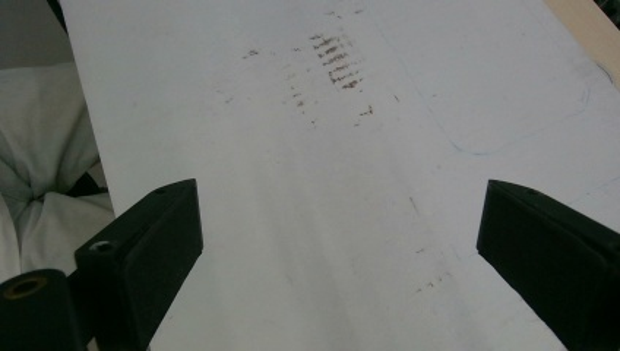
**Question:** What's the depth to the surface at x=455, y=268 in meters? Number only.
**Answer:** 0.265

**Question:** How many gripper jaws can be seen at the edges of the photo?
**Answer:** There are two gripper jaws in view.

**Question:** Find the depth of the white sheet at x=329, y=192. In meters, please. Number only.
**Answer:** 0.279

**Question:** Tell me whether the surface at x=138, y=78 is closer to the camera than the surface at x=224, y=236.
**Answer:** Nope

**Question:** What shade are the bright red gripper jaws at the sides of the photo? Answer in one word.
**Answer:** Black

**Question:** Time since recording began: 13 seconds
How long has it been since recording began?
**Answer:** 13 seconds

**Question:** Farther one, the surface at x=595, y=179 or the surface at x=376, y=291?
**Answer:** surface at x=595, y=179

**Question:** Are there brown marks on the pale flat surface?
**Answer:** Yes, there are brown marks on the pale surface.

